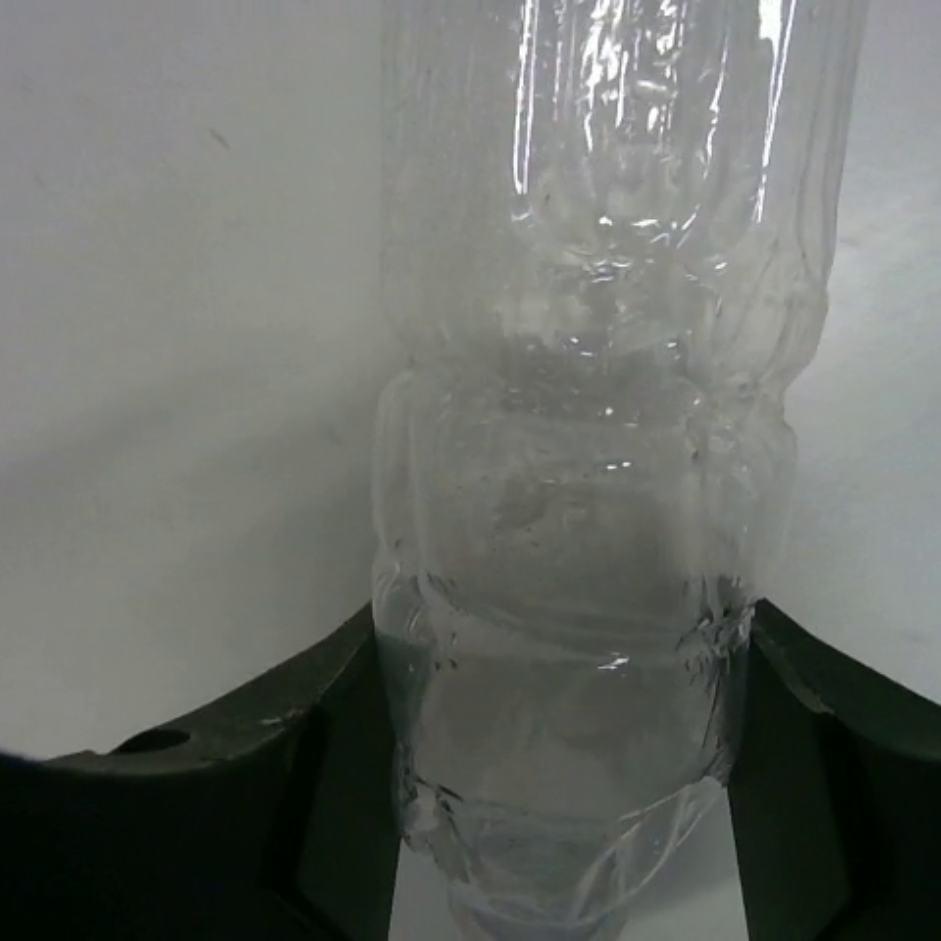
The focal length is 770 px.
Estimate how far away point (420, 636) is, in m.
0.13
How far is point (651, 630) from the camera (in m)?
0.13
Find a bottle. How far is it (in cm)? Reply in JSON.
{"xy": [612, 171], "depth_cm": 14.0}
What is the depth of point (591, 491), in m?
0.12
